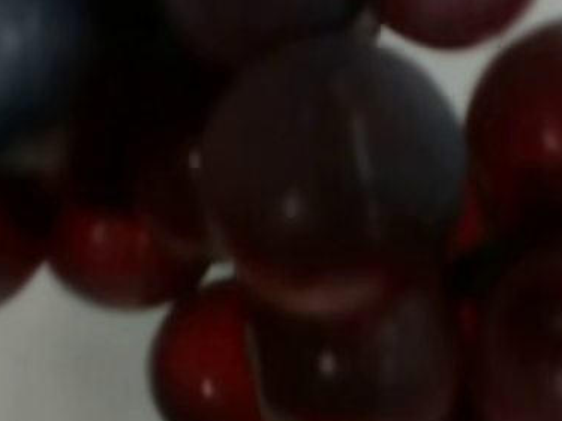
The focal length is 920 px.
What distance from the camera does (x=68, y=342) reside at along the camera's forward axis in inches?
13.09

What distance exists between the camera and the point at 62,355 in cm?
33.0

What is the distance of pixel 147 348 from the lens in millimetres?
333

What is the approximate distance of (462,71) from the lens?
41.3 centimetres

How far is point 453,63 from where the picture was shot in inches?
16.31

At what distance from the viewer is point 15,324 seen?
1.097ft

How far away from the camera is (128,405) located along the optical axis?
1.057 ft

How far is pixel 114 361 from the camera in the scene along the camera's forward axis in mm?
330
